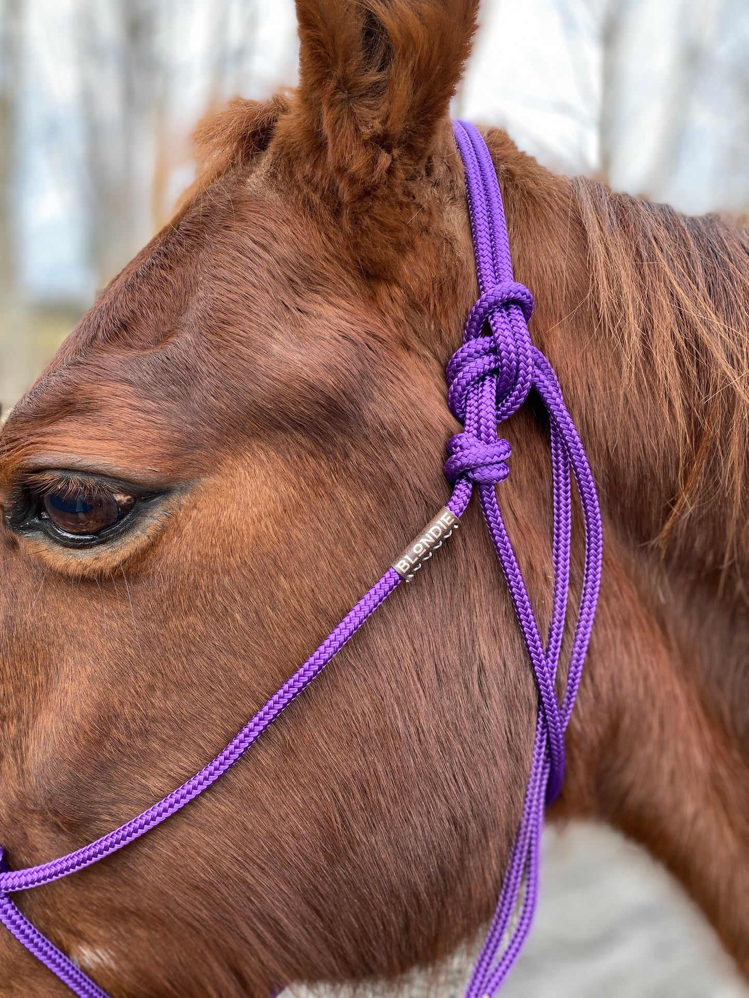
how long is the silver metal tag near [425, 544] actually, not in the image
Measure in mm.
37 millimeters
Give me the direct distance from the rope knot near [494, 350] to the silver metal tag near [425, 544]. Measure in mm.
94 millimeters
How long is the rope knot near [494, 350] at its longest point in mm?
69 millimeters
Across, is the silver metal tag near [425, 544] bigger than 20 millimeters?
No
In this picture, how far from the camera is the silver metal tag near [425, 544] in mm?
436 millimeters
Say the depth of the rope knot near [494, 350]. Measure in mm.
444 millimeters
